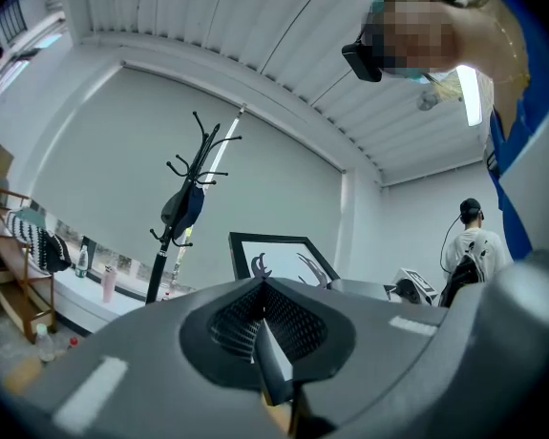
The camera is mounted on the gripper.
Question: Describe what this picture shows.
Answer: A wide-angle view over a grey gripper shows a white room with a black coat stand in front of large window blinds, a black-framed picture, one person close by at the upper right and another standing further back.

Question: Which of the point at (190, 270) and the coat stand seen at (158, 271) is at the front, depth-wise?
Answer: coat stand seen at (158, 271)

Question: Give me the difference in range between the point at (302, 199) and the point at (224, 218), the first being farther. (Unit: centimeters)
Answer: 45

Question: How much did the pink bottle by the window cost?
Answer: I can't tell from the photo what the pink bottle cost.

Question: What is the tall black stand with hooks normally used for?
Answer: It is normally used for hanging up coats, hats and bags.

